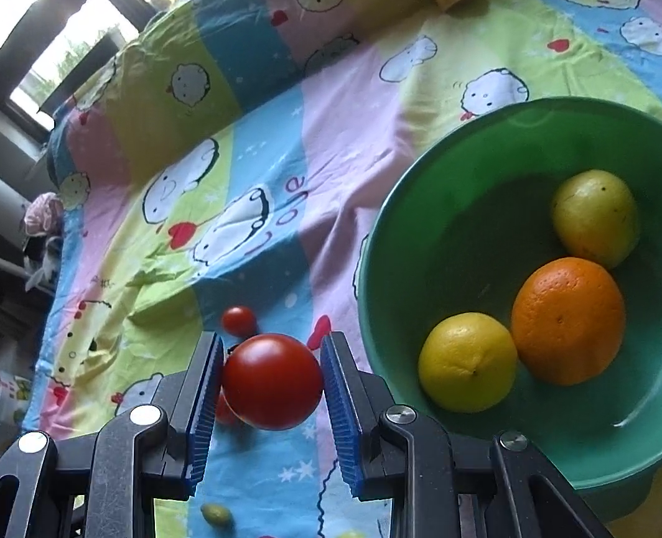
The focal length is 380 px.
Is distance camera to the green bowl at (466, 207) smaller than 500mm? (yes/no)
Yes
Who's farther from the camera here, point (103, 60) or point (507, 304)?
Point (103, 60) is farther.
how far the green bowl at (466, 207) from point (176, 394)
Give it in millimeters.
I get 215mm.
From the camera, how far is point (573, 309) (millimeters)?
152mm, roughly.
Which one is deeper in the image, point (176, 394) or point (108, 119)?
Point (108, 119) is more distant.
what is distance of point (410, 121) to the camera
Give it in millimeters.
I'd estimate 327mm.
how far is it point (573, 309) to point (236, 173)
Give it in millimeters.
Estimated: 416mm.
